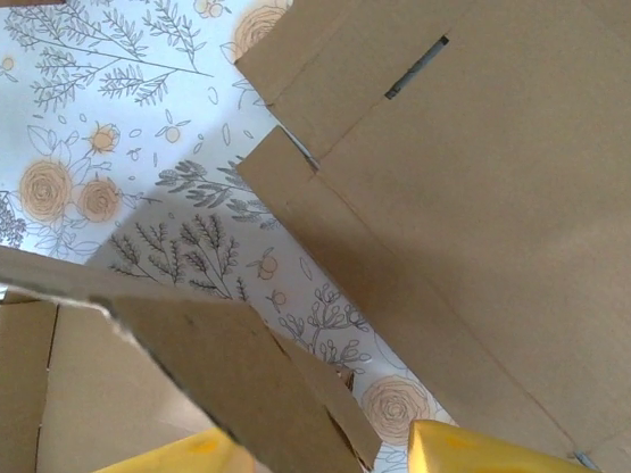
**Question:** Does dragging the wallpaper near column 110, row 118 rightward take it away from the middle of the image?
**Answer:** No

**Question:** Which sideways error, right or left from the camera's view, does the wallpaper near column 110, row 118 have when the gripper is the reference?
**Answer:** Left

